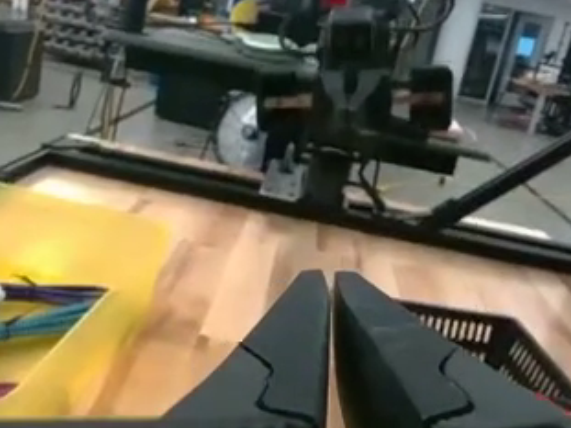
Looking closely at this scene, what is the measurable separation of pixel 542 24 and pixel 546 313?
4.387 metres

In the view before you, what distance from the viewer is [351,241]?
2.383ft

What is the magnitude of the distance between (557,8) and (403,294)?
448.7 cm

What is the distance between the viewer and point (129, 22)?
1.167m

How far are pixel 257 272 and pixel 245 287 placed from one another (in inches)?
1.49

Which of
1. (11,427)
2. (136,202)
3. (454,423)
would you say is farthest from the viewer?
(136,202)

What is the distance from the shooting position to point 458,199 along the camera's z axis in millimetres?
772

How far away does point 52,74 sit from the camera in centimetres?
475.4

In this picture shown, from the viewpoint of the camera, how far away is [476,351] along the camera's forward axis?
0.487 meters

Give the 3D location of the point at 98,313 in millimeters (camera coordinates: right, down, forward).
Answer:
(-116, 61, 367)

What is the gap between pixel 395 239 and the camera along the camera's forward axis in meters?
0.759

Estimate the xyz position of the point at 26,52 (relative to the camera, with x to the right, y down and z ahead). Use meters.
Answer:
(-1.805, -1.126, 4.062)

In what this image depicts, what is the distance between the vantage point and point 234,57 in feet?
3.768

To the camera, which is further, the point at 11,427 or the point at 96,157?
the point at 96,157

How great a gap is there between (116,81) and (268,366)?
1.257 metres

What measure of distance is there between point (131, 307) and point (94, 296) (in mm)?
42

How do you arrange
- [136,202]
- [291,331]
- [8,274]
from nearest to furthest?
[291,331] → [8,274] → [136,202]

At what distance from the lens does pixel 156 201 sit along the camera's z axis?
2.410 feet

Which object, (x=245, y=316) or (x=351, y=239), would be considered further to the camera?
(x=351, y=239)

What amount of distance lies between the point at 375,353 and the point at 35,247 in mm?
482

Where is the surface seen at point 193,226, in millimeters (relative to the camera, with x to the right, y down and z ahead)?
(-105, 14, 678)

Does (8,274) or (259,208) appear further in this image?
(259,208)

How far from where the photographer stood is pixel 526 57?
4.491 m
